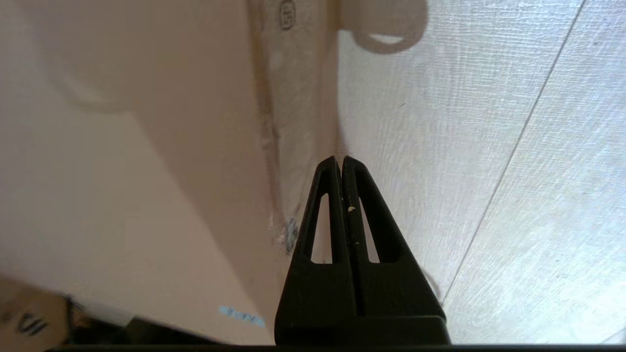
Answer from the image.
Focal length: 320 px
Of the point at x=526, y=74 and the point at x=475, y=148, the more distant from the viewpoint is the point at x=475, y=148.
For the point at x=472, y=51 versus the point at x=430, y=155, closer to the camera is the point at x=472, y=51.
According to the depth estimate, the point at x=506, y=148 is 260 millimetres from the camera.
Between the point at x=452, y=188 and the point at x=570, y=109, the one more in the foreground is the point at x=570, y=109.
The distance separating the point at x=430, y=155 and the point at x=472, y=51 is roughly 97 millimetres.
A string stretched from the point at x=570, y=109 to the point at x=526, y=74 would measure 45 millimetres.
